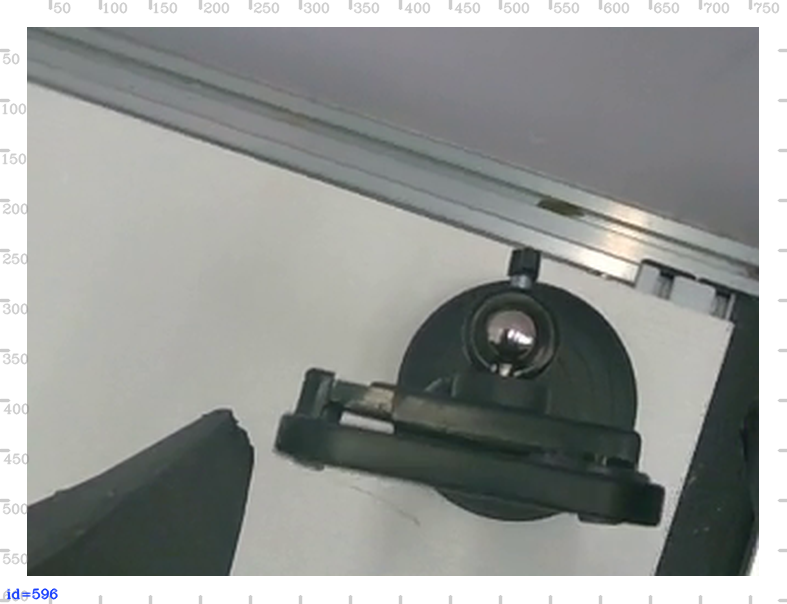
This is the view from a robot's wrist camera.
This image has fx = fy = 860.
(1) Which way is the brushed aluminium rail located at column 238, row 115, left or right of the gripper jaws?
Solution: left
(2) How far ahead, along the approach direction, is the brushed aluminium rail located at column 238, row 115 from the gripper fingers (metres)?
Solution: 0.296
